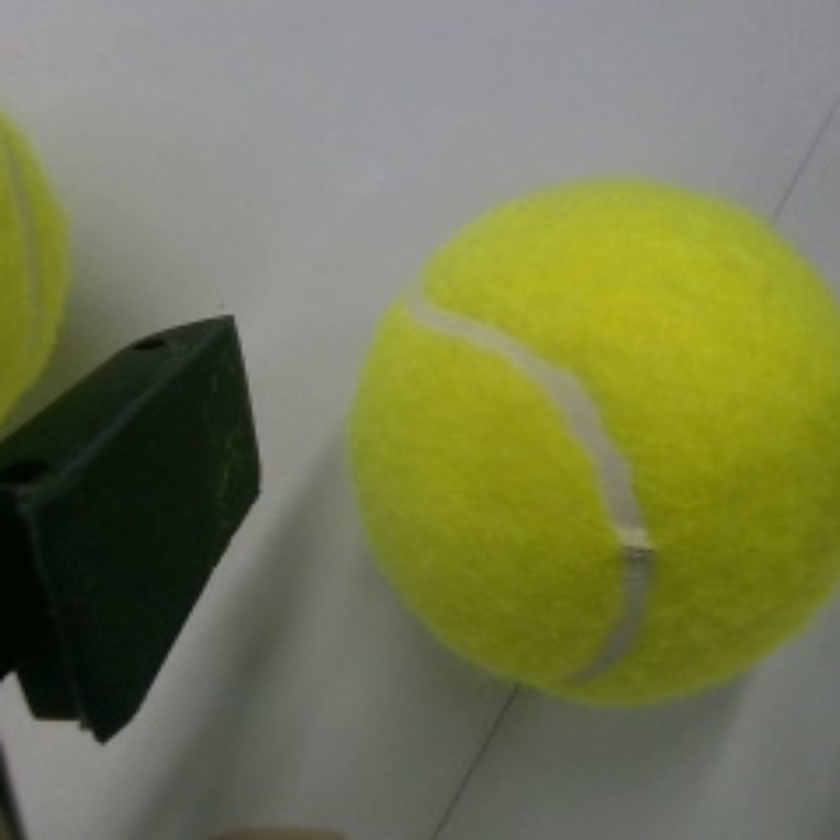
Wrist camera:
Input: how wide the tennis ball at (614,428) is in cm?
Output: About 5.9 cm
